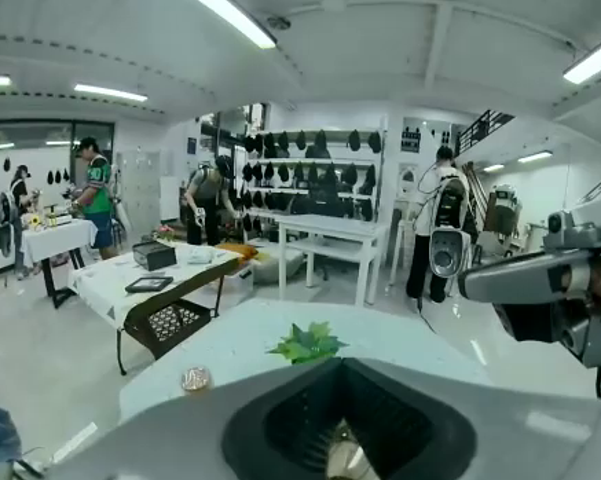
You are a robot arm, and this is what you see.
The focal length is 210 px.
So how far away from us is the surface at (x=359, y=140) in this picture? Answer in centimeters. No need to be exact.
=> Maybe 229 cm.
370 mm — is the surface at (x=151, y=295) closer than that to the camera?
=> No.
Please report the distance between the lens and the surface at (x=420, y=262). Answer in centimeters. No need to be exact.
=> It's roughly 175 cm from the lens.
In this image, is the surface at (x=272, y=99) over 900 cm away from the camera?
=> No.
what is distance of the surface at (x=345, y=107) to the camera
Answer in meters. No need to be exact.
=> Roughly 5.30 m from the viewpoint.
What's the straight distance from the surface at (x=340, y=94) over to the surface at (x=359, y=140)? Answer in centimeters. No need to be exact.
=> Roughly 111 cm in a straight line.
